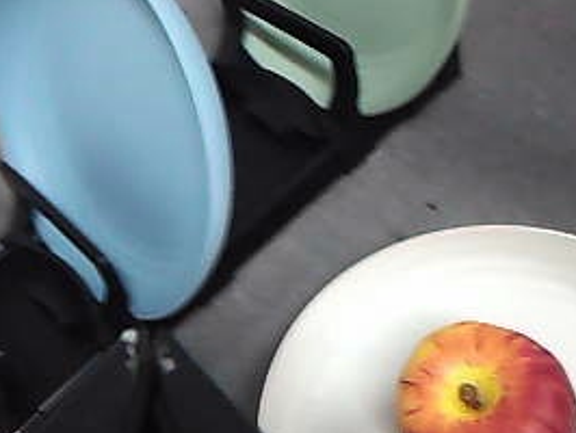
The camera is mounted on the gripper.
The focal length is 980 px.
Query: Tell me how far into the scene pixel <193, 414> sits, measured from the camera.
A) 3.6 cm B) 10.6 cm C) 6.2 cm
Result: B) 10.6 cm
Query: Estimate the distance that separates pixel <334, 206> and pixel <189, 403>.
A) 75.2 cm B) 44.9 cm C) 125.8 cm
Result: B) 44.9 cm
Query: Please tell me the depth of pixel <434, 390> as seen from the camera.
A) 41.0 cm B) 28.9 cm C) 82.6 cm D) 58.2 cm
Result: A) 41.0 cm
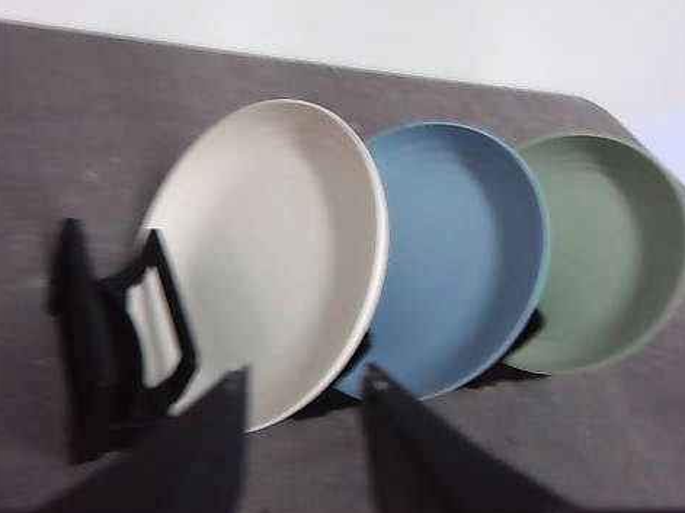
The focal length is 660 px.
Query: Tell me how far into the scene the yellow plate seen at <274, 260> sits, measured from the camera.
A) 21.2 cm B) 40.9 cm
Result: B) 40.9 cm
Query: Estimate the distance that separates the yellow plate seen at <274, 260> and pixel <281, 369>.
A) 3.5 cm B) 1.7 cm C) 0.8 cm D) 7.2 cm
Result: D) 7.2 cm
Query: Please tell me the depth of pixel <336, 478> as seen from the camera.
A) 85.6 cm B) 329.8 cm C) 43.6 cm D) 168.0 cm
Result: C) 43.6 cm
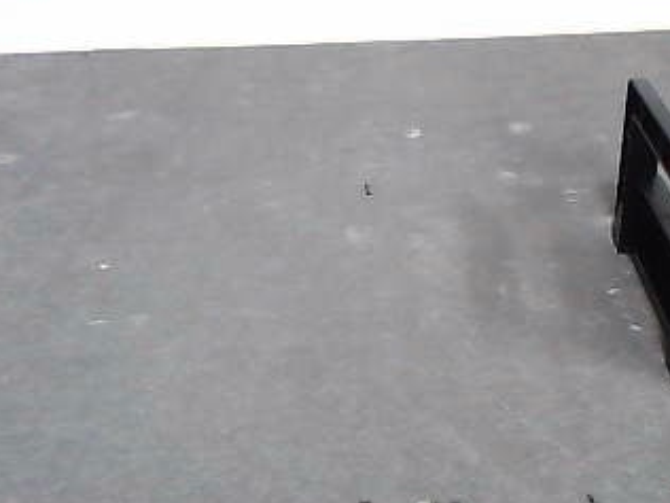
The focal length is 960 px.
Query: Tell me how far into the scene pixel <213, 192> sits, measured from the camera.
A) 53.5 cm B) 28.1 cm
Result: A) 53.5 cm
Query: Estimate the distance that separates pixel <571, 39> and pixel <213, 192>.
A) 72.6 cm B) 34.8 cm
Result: B) 34.8 cm
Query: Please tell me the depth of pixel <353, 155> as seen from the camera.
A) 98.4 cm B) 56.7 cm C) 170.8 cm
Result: B) 56.7 cm
